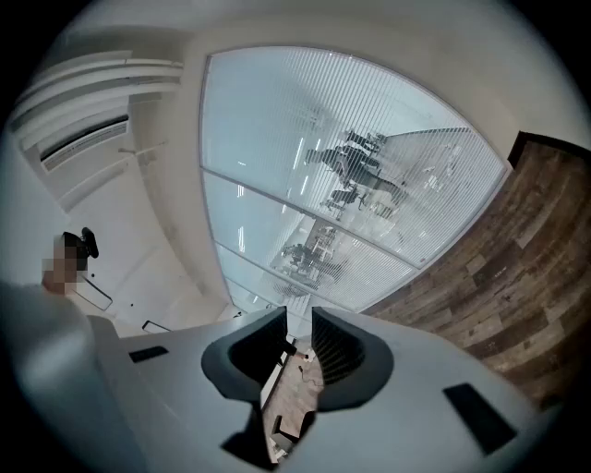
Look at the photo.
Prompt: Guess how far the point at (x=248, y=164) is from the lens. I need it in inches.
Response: 36.9

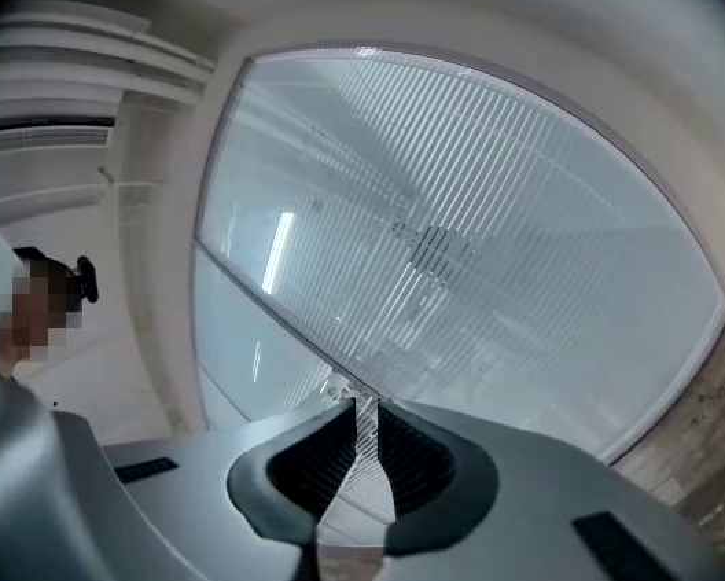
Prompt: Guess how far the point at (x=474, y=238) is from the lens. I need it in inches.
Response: 17.9

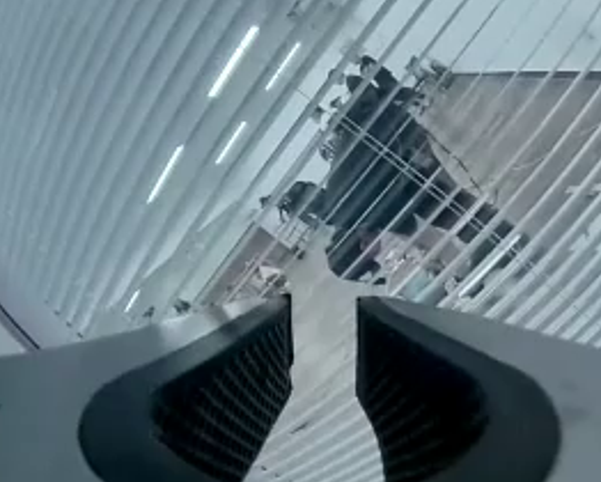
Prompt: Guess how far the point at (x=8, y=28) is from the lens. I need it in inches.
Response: 10.8

